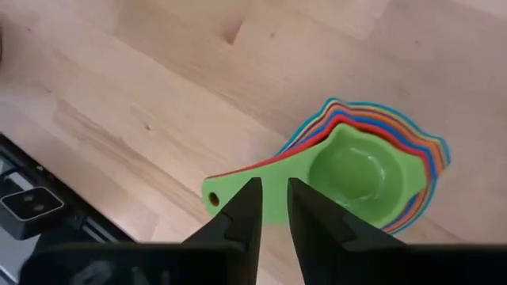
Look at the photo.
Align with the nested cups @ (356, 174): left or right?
right
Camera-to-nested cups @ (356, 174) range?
approximately 14.6 cm
